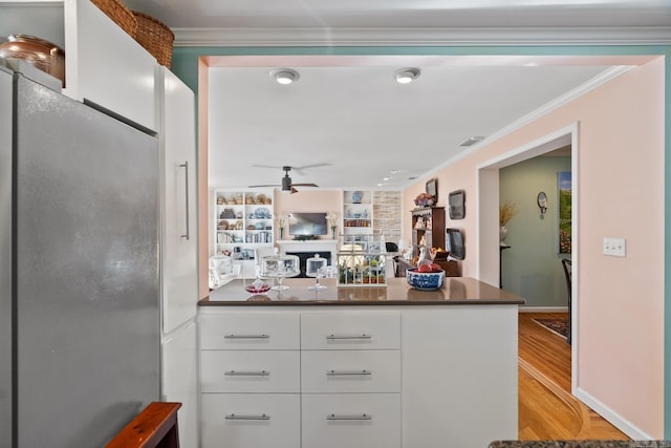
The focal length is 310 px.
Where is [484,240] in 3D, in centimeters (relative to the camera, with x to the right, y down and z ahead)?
(193, 22, 396)

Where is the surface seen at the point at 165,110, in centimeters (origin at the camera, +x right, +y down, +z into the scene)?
(-75, -50, 135)

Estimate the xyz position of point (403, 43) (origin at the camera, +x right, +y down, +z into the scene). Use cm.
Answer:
(39, -103, 175)

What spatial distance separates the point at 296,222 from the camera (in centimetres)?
798

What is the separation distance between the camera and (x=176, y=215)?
1.42m

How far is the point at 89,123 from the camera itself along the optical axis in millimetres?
884

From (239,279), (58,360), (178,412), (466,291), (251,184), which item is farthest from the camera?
(251,184)

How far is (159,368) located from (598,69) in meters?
3.11

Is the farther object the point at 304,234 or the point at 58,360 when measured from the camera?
the point at 304,234

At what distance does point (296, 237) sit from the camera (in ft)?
26.3

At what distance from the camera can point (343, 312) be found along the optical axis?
1.62m

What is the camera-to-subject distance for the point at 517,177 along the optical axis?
15.5 ft

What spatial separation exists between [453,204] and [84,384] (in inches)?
184

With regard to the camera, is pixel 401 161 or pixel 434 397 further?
pixel 401 161

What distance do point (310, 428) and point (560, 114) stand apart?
2987 mm

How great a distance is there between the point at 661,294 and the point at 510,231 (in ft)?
10.0

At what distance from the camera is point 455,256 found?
15.2 ft

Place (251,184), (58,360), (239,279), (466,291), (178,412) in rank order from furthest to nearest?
1. (251,184)
2. (239,279)
3. (466,291)
4. (178,412)
5. (58,360)

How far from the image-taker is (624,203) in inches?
79.4

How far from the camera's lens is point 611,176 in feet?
6.93

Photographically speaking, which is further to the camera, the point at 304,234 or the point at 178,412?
the point at 304,234

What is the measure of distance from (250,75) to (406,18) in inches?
42.7

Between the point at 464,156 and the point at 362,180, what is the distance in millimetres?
2702
